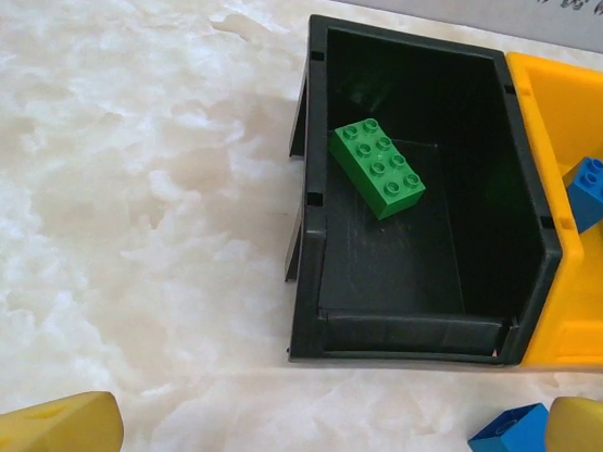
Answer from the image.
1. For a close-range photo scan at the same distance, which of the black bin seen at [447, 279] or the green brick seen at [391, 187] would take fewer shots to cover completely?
The green brick
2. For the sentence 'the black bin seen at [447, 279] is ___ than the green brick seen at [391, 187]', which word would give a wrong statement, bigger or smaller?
Smaller
